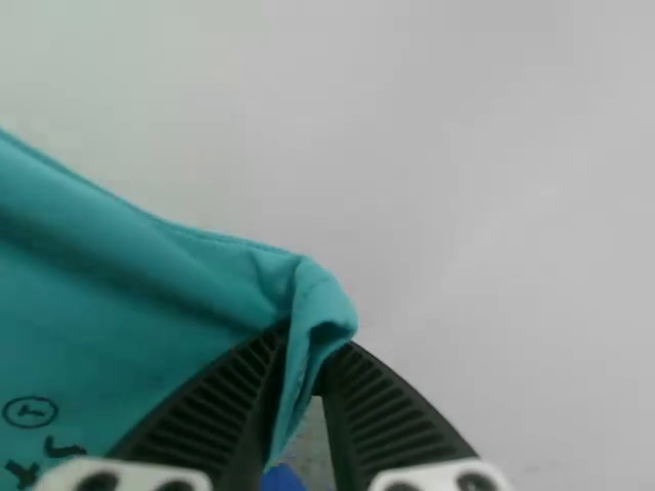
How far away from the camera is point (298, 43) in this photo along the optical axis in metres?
0.478

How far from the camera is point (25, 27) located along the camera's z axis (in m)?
0.444

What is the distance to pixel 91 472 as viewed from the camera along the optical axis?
0.229 feet

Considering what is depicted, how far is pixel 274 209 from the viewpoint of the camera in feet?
1.800

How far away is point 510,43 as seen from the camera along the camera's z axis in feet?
1.589

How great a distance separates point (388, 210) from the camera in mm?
556

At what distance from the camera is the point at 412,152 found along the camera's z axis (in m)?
0.530
